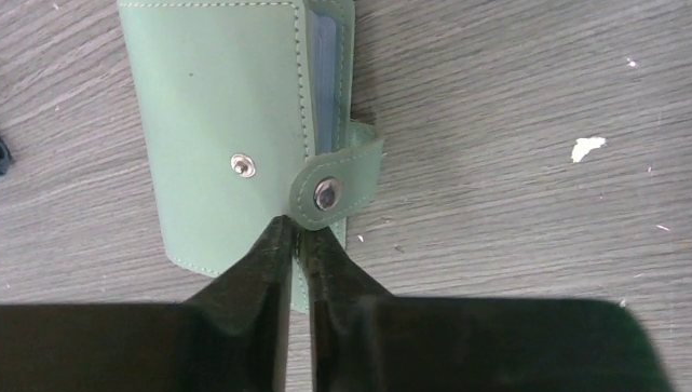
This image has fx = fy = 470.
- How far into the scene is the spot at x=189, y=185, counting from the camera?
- 15.6 centimeters
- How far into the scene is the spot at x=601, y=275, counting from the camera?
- 17.2 centimeters
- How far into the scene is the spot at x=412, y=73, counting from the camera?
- 15.1 centimeters
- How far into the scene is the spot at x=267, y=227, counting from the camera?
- 13.9 centimeters
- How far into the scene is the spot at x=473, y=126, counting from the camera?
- 15.6 centimeters
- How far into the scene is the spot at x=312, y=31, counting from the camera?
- 12.1 centimeters
